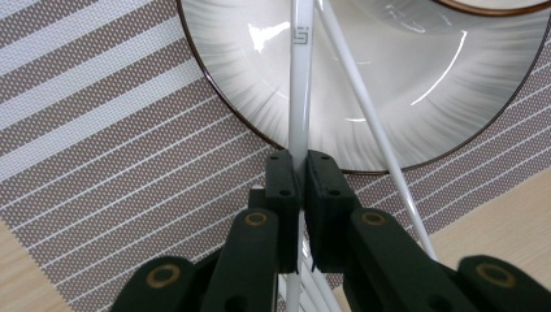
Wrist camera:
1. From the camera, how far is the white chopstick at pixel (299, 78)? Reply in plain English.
About 8.5 centimeters.
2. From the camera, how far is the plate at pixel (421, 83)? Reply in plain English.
About 15.9 centimeters.
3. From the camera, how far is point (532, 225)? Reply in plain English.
About 19.3 centimeters.
